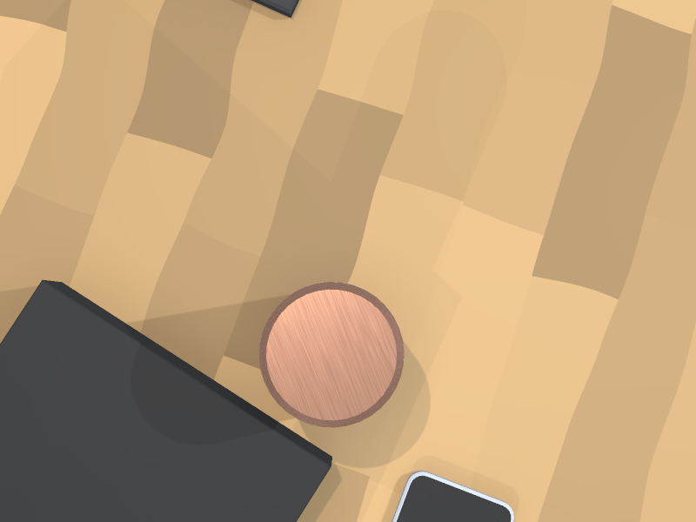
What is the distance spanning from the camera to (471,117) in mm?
598

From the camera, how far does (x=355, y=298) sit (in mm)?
481

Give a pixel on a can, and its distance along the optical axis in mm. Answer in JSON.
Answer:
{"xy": [331, 354], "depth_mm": 480}

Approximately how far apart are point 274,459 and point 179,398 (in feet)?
0.214

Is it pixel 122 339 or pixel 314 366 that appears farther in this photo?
pixel 122 339

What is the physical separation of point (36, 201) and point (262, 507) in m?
0.236

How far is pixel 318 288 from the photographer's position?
48.3 cm

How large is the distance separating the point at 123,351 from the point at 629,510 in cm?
32.1

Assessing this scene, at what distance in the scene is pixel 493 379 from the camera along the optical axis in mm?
588

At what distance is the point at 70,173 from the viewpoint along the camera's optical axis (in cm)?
59.6

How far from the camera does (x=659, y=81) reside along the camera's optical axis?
599 mm

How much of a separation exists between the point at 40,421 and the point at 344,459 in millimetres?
181

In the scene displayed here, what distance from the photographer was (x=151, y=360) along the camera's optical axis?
0.549m

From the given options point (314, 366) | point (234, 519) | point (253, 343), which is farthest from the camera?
point (253, 343)

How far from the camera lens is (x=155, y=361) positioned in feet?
1.802

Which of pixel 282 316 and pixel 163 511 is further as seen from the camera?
pixel 163 511

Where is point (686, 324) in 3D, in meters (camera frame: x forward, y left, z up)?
(0.590, -0.211, -0.039)

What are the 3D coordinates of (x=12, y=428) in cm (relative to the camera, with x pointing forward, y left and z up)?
(54.7, 19.3, -9.6)
